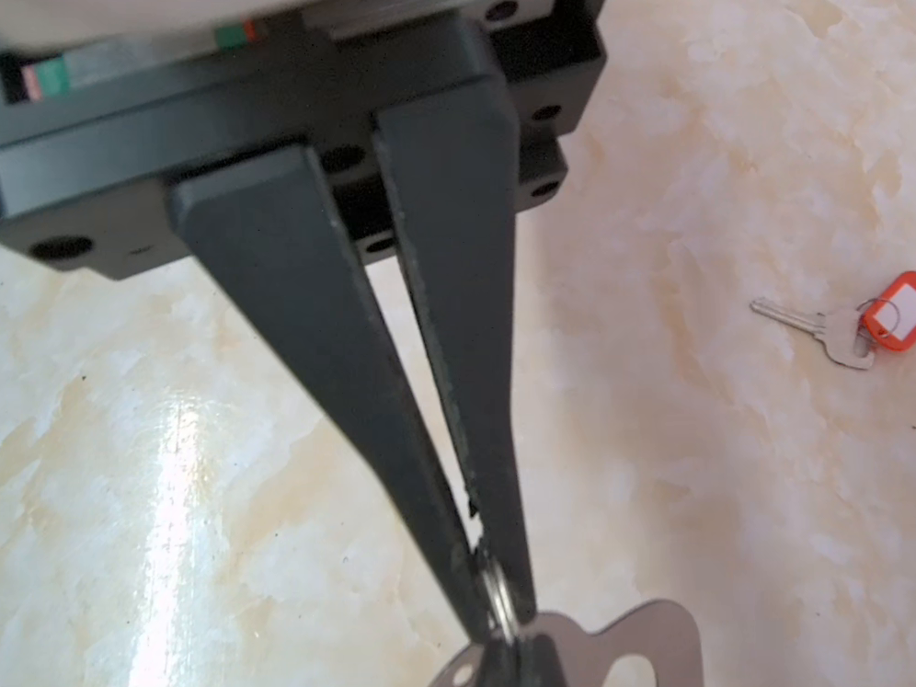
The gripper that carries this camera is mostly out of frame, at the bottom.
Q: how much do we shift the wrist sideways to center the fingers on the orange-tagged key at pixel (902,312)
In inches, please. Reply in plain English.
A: Measured left/right from the fingertips, the orange-tagged key at pixel (902,312) sits 6.7 inches to the right.
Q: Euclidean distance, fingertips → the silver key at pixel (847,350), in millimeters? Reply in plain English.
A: The silver key at pixel (847,350) sits 224 millimeters from the gripper's fingertips.
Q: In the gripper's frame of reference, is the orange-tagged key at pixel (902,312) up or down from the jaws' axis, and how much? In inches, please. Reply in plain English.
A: The TCP, moving up or down in the gripper's own frame to center on the orange-tagged key at pixel (902,312), needs to go 1.2 inches down.
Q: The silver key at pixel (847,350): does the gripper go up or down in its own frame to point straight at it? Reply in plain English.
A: In the gripper's own frame, the vertical direction toward the silver key at pixel (847,350) is down.
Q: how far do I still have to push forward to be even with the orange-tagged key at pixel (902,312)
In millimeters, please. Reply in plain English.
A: Measured along the approach axis, the fingertips are short of the orange-tagged key at pixel (902,312) by 177 millimeters.
